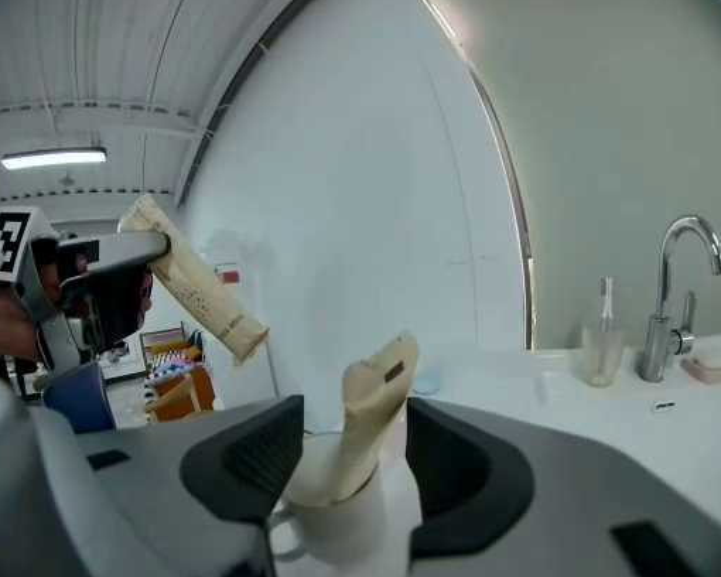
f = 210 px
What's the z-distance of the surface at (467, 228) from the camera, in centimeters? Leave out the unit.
43.4

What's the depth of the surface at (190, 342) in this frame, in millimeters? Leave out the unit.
2584

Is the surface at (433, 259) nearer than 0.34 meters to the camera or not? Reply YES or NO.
NO

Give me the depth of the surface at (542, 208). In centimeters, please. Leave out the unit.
43.5

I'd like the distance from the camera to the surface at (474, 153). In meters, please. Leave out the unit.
0.399

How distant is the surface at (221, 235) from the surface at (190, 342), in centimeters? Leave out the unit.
265.3

